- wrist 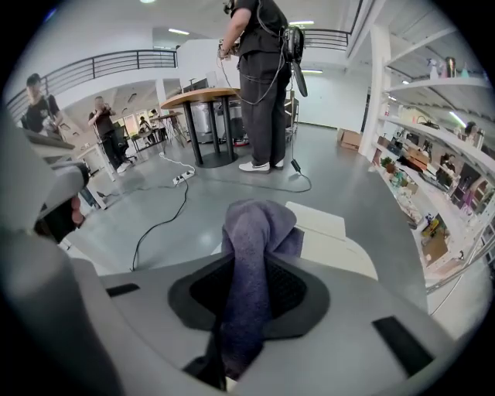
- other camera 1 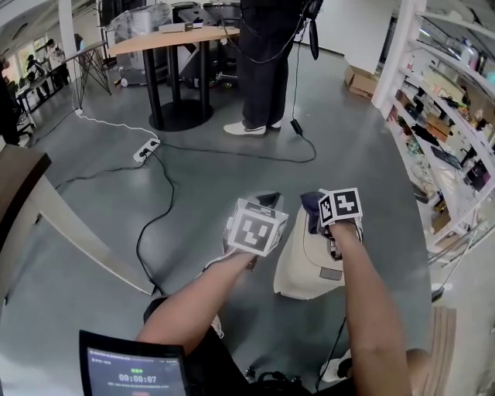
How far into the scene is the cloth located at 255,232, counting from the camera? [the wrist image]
about 10.1 centimeters

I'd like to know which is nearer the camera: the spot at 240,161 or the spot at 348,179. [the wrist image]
the spot at 348,179

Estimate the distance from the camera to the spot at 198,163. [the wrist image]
about 133.3 centimeters

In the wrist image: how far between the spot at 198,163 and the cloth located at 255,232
about 143.7 centimeters

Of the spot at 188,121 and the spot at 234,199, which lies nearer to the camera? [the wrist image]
the spot at 234,199

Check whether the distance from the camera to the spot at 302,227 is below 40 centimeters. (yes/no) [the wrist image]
yes

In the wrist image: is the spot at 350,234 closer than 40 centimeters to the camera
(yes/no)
no

